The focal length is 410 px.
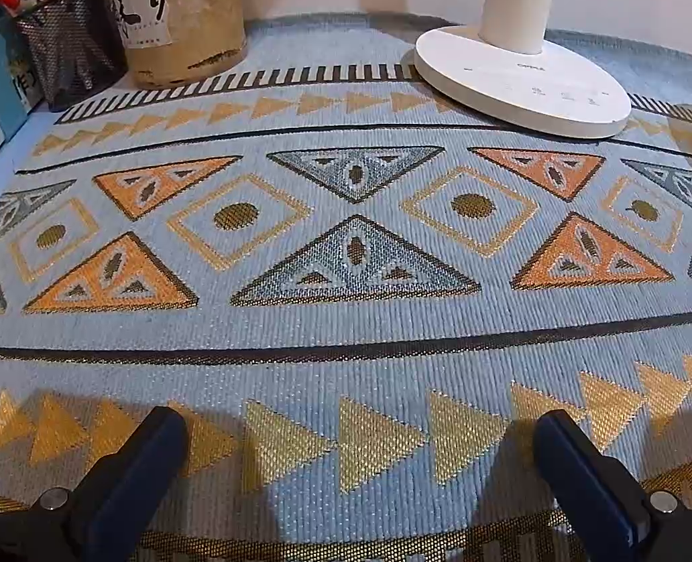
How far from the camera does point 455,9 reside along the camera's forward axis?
0.294 metres

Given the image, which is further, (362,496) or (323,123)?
(323,123)

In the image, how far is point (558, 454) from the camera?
0.086 m

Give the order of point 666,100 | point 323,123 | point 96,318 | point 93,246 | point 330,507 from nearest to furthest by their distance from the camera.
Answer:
point 330,507, point 96,318, point 93,246, point 323,123, point 666,100

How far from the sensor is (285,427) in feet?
0.369

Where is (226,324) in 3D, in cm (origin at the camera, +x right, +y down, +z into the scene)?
(-4.0, 1.4, 13.4)

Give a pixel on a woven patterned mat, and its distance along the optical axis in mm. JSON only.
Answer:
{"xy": [361, 329], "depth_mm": 132}

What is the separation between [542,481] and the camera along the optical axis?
0.099 m

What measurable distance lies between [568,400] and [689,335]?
7.3 cm

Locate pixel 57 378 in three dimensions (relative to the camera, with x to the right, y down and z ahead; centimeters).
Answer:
(-10.5, 3.5, 12.0)

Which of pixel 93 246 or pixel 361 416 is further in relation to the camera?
pixel 93 246

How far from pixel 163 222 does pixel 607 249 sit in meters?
0.193

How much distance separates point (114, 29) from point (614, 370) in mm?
397

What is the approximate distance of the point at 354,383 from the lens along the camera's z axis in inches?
4.76

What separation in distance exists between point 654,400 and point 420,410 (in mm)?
86

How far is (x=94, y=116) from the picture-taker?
0.240m

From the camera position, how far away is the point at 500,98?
20.0cm

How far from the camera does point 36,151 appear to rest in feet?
0.717
